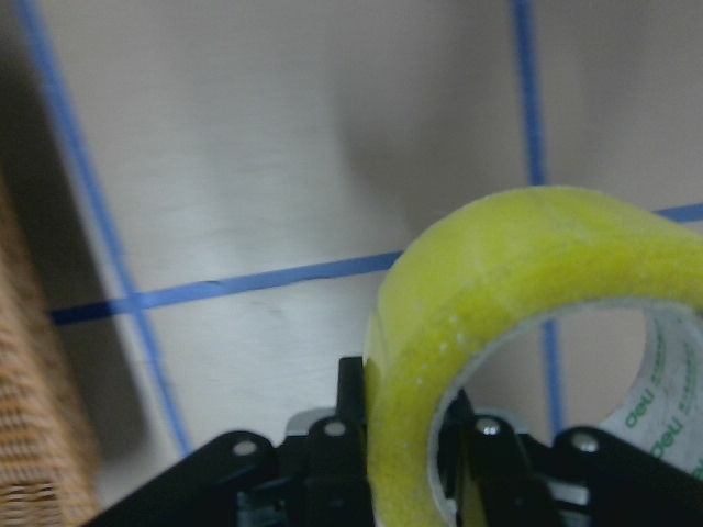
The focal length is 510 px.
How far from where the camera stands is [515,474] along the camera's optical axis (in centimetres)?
9.0

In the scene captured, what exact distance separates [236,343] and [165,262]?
6.2 centimetres

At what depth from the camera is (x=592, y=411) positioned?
0.324 meters

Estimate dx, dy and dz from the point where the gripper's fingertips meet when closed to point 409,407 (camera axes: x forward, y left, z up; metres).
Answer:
(-0.046, 0.001, 0.006)

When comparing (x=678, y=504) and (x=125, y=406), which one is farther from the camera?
(x=125, y=406)

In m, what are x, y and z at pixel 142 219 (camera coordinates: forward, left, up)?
(0.280, 0.119, 0.023)

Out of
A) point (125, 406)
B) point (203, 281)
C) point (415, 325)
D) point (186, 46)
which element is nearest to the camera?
point (415, 325)

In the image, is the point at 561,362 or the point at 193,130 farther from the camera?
the point at 561,362

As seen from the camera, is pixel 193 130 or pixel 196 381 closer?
pixel 193 130

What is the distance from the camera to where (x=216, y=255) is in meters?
0.288

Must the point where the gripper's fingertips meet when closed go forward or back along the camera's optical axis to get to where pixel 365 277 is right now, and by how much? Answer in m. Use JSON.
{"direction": "forward", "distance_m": 0.134}

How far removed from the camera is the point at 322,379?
313mm

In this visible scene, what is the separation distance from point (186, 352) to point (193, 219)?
8.3cm

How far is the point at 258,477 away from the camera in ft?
0.335

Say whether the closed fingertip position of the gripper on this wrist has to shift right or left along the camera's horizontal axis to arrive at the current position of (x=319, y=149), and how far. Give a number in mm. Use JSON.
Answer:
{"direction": "left", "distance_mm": 33}

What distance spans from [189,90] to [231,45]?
0.031 meters

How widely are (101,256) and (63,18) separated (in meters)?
0.122

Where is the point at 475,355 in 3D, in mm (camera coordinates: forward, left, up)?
(110, -24, -20)

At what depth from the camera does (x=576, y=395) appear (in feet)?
1.050

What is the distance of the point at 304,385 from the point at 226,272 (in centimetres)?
8.5

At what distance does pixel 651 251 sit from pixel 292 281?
8.39 inches

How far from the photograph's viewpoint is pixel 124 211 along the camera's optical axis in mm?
279

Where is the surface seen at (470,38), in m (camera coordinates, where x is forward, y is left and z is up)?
(0.254, -0.055, 0.110)

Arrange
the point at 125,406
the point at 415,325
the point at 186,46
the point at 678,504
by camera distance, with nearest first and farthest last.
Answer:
the point at 678,504 → the point at 415,325 → the point at 186,46 → the point at 125,406

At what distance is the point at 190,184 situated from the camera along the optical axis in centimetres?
27.5

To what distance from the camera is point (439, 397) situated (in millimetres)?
113

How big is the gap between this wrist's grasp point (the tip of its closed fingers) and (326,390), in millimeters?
165
